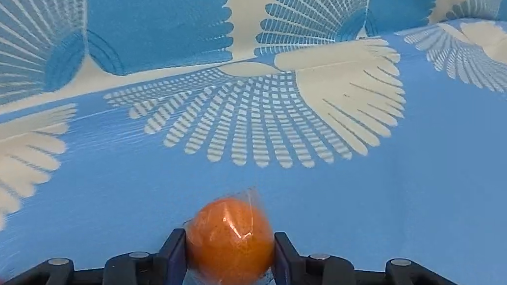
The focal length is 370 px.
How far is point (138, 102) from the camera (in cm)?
28.0
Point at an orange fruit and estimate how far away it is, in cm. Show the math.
Position in the image: (229, 235)
Endpoints: (199, 211), (262, 276)
Size in the image = sqrt((262 - 199)^2 + (276 - 211)^2) = 91 px
Real size: about 3.3 cm
Distance = focal length * real size / size in the image = 370 * 3.3 / 91 = 13.4 cm
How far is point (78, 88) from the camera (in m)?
0.293
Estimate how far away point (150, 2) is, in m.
0.286
